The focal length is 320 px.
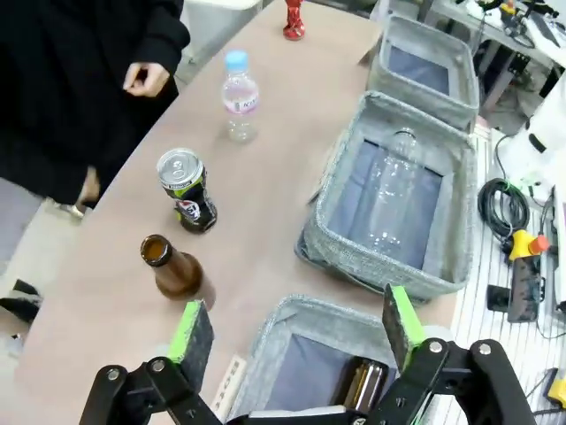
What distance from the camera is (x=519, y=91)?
2.097m

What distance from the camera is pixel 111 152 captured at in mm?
562

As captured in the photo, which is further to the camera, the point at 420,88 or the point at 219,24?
the point at 219,24

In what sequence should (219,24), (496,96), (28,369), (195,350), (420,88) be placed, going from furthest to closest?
1. (219,24)
2. (496,96)
3. (420,88)
4. (28,369)
5. (195,350)

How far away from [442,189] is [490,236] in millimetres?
275

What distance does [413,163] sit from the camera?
1.740ft

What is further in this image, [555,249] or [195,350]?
[555,249]

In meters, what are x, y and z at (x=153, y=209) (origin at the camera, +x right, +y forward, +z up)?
(-0.206, 0.478, 0.013)

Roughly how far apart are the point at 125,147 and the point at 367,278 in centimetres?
51.2

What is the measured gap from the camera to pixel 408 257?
0.458 metres

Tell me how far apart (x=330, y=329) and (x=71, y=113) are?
1.796ft

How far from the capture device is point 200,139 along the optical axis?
54.2 centimetres

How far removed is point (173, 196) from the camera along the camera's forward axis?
372 millimetres

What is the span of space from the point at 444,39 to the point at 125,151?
79.4cm

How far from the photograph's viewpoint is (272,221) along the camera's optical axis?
482 millimetres

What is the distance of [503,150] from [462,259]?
0.547m

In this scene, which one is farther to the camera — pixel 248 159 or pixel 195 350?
pixel 248 159

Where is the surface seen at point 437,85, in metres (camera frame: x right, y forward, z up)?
(0.364, 0.658, 0.313)

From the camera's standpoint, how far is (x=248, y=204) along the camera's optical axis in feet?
1.616

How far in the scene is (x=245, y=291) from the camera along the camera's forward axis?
1.424 ft

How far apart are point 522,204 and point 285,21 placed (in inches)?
30.68

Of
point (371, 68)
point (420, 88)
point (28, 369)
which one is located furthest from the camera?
point (371, 68)

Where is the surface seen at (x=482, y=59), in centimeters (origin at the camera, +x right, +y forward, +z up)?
(134.7, 169.6, 106.8)
